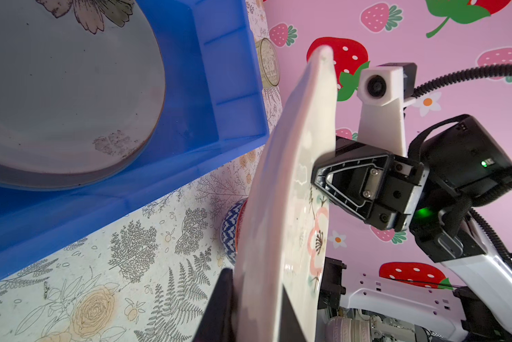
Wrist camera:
Is the flowered plate at column 47, row 81 to the gripper's left or to its right?
A: right
B: left
B
how far forward along the tool axis is the flowered plate at column 47, row 81 relative to the finger tips
A: 0.08 meters
B: 0.13 meters
C: 0.20 meters
B
